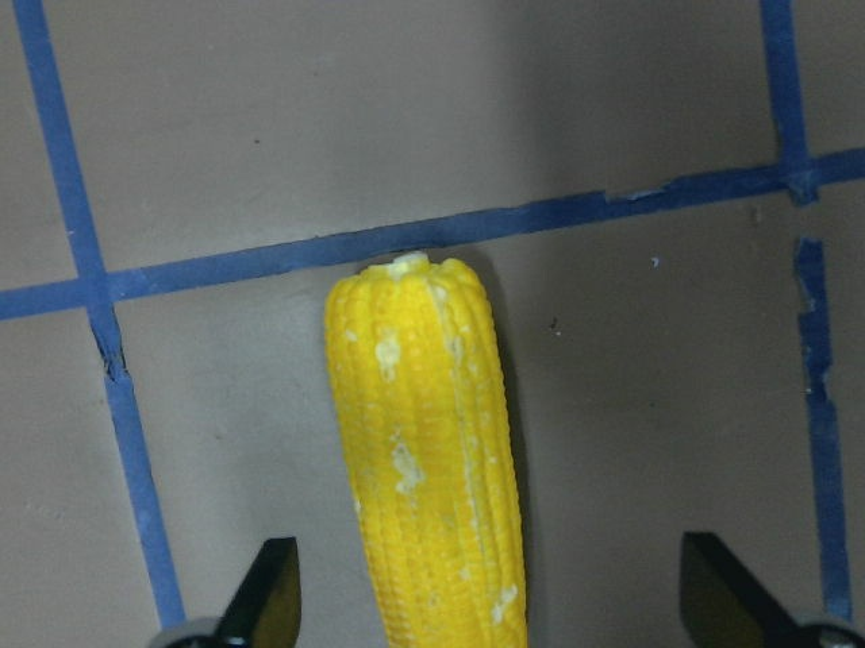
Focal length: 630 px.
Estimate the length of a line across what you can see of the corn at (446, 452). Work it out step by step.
Actual size ~ 4.7 cm
Endpoints: (348, 467), (508, 444)
Size in the image = sqrt((508 - 348)**2 + (467 - 444)**2) = 162 px
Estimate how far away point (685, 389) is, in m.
0.213
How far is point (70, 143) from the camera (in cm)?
20.7
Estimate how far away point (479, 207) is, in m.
0.206
